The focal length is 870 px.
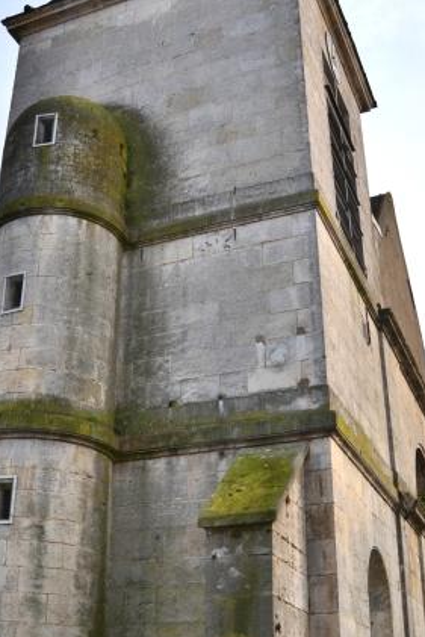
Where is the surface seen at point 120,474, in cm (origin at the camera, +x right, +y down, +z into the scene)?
(-106, 180, 997)

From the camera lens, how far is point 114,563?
9.53 meters

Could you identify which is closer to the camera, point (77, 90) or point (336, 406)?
point (336, 406)

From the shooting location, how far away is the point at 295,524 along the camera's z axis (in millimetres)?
8668

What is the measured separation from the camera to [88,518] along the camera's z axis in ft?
30.8

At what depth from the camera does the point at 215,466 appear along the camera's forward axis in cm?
954

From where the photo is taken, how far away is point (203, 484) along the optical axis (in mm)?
9503

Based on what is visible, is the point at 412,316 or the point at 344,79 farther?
the point at 412,316

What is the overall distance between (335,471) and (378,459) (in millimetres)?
2814

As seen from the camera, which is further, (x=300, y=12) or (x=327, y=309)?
(x=300, y=12)

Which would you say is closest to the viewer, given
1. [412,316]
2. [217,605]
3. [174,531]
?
[217,605]

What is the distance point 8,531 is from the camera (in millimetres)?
8984

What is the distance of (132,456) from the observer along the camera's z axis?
9975 millimetres

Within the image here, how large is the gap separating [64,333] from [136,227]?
216cm

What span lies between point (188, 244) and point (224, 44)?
339 centimetres

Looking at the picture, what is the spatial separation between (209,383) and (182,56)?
17.9 feet

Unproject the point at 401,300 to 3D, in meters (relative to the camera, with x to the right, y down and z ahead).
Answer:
(3.76, -0.36, 17.47)

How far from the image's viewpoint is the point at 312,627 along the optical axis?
339 inches

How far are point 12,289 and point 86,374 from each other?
1460 mm

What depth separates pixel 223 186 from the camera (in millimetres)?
11447

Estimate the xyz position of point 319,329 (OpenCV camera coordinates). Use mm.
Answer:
(1212, 121, 9884)

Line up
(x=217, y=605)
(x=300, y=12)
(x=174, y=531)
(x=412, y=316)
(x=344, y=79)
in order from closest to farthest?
(x=217, y=605) → (x=174, y=531) → (x=300, y=12) → (x=344, y=79) → (x=412, y=316)

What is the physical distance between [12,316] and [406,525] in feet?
22.0
